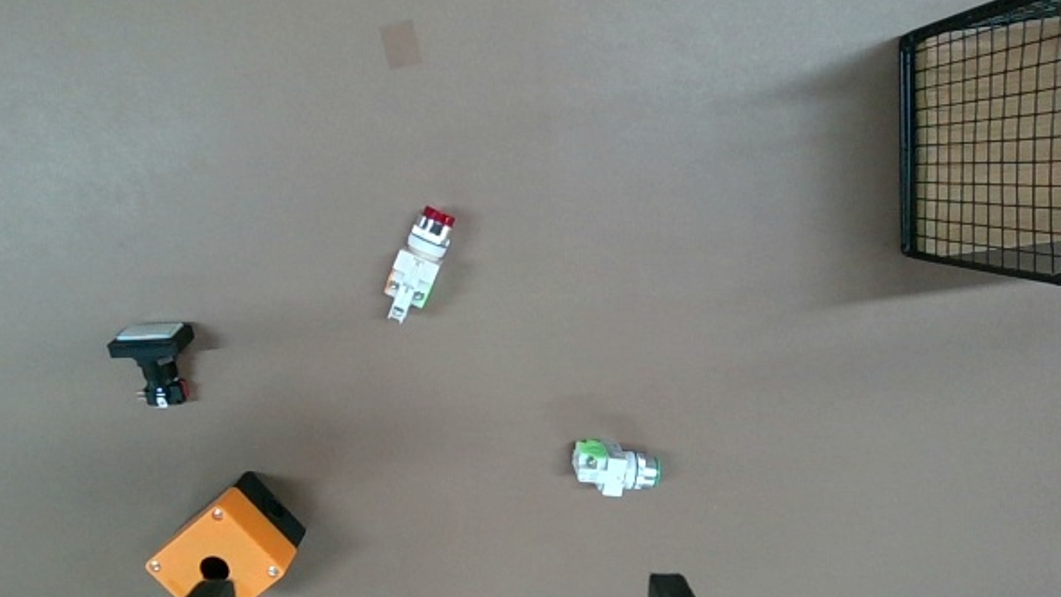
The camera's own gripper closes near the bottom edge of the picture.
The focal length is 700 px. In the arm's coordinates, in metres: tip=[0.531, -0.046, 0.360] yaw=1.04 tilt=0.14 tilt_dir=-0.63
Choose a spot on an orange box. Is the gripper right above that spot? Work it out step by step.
Orange box: at (243, 538)
Spot straight below the gripper: (483, 303)
Offset right in the picture ≈ -0.173 m
Offset up in the picture ≈ -0.156 m
Picture right, in the arm's axes = (cos(yaw), sin(yaw)) = (cos(1.04), sin(1.04)) = (0.506, 0.862)
Picture up, in the arm's axes = (-sin(yaw), cos(yaw)) = (-0.862, 0.506)
Move = offset right × picture right + offset up × picture up = -0.173 × (0.506, 0.862) + (-0.156) × (-0.862, 0.506) = (0.047, -0.228) m
Goal = tip + move = (0.531, -0.046) + (0.047, -0.228) = (0.578, -0.274) m
Length of the move = √(0.047² + (-0.228)²) = 0.233 m
Lined up (within 0.02 m)? 0.233 ≥ 0.02, so no
